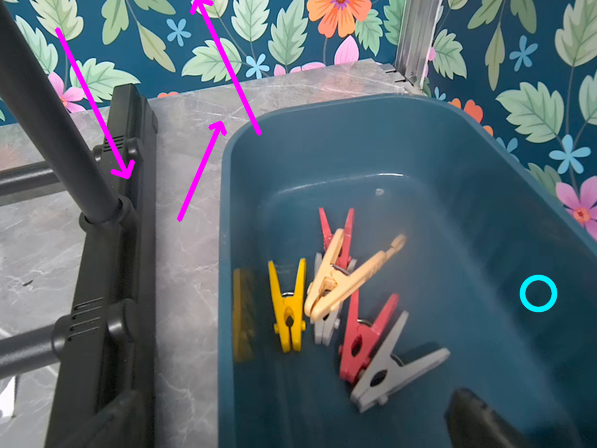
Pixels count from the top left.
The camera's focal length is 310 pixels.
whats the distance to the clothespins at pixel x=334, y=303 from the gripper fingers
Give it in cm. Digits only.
10.1
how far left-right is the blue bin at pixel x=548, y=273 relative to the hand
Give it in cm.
right: 13.6
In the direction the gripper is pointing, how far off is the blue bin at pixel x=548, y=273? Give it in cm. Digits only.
7.5
